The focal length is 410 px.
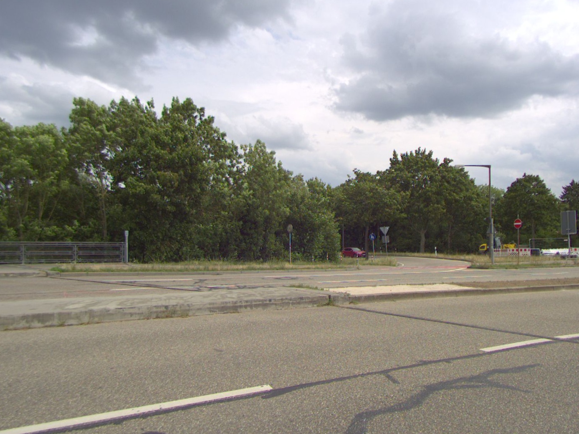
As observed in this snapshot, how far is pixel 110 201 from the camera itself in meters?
22.6

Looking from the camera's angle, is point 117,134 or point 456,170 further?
point 456,170

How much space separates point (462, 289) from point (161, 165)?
61.6ft

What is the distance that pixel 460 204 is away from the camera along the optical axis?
54.8 meters

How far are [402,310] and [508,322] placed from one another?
1780 mm

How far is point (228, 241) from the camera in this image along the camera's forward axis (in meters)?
26.9

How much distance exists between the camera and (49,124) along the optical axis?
20.4 m

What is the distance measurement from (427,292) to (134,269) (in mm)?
13298

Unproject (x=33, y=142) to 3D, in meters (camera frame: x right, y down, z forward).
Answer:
(-11.65, -3.26, 18.82)

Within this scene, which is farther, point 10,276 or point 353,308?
point 10,276

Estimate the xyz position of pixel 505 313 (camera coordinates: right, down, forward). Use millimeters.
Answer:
(4082, 1758, 7710)

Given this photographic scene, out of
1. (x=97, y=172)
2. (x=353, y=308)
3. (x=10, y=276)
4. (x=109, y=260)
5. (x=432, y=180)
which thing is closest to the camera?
(x=353, y=308)

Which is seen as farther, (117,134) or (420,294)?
(117,134)

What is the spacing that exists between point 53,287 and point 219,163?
14374 mm

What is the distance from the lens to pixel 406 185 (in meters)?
54.0

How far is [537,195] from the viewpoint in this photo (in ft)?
194

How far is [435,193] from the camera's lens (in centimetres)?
6059

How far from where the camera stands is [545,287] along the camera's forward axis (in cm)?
1178

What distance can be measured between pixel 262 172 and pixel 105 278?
16394mm

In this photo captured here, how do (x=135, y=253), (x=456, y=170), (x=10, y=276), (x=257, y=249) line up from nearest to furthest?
(x=10, y=276) → (x=135, y=253) → (x=257, y=249) → (x=456, y=170)

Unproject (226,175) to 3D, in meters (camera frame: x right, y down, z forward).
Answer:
(-4.47, -2.82, 29.02)

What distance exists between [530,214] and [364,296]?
64655 millimetres

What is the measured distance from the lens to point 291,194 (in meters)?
33.5
